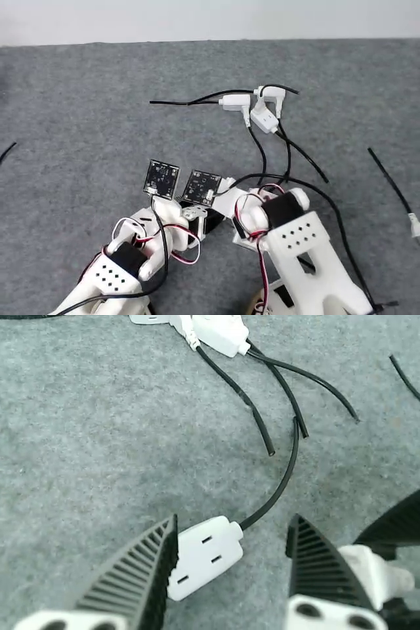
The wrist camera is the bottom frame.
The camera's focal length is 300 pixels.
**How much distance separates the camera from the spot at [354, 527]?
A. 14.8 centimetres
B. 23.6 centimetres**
B

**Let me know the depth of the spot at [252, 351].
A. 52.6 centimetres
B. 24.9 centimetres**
B

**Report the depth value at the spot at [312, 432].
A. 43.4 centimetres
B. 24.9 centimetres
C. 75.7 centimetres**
B

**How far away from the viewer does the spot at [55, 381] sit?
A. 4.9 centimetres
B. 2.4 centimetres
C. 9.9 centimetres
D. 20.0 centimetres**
D

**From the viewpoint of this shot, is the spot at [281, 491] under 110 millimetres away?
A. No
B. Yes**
A

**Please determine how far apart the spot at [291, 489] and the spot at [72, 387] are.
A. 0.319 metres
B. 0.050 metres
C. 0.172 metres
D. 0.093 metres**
C

